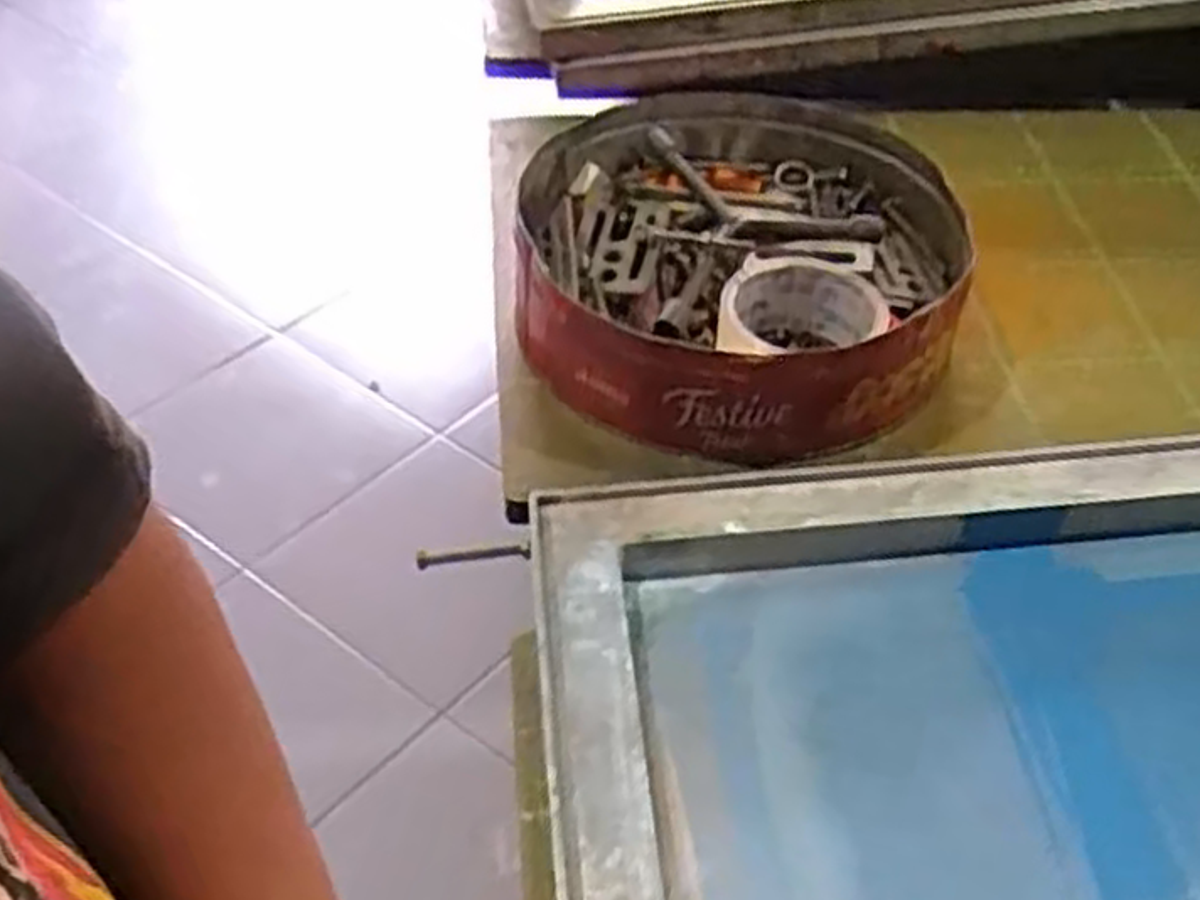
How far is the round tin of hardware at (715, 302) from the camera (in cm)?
72.4
